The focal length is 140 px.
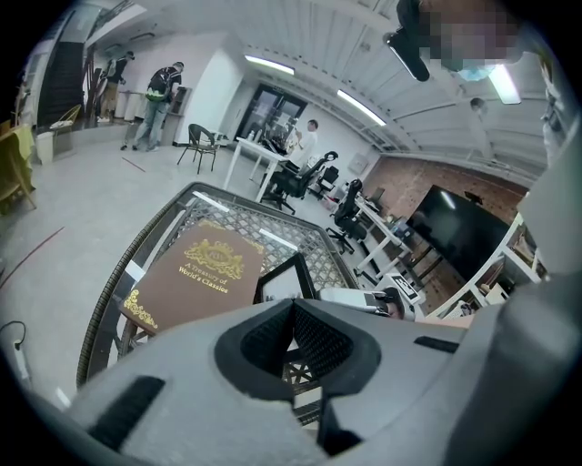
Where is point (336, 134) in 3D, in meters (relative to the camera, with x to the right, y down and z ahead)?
(1.471, -3.167, 3.792)

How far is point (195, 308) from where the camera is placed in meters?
0.14

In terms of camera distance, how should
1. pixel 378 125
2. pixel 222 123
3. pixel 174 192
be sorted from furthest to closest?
1. pixel 222 123
2. pixel 378 125
3. pixel 174 192

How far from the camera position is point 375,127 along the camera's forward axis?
9.575ft

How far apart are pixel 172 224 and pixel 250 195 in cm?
196.8

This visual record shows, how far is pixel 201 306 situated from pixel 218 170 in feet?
8.95

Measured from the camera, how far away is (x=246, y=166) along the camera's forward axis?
331.6 cm

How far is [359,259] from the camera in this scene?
2.34m

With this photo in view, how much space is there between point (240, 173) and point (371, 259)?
3237 mm

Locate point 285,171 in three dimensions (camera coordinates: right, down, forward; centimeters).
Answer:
(-8.3, -90.4, 196.0)

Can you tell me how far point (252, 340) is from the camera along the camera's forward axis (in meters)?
0.06

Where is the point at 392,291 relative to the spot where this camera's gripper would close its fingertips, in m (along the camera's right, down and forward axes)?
(0.140, 0.034, 0.054)

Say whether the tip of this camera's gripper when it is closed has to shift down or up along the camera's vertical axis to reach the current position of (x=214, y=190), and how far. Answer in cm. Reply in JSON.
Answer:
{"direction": "up", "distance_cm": 20.3}

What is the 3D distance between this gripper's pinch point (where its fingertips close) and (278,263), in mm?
253

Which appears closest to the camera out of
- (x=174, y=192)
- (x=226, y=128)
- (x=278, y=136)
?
(x=174, y=192)

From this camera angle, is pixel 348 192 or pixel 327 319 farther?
pixel 348 192

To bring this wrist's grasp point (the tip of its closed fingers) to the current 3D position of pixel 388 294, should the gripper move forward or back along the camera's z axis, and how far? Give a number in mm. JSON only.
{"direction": "forward", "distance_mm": 55}

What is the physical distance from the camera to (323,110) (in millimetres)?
3528

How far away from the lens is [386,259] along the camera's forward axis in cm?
217.6

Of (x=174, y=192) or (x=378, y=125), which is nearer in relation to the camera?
(x=174, y=192)

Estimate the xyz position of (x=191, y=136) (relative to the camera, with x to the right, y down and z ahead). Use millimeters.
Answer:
(-1469, -1421, 1526)

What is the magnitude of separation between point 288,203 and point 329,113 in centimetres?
361.4

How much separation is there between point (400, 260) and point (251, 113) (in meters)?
5.64

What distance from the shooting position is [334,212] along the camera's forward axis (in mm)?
3858

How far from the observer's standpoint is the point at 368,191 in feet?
12.32

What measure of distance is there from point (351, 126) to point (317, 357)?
16.868ft
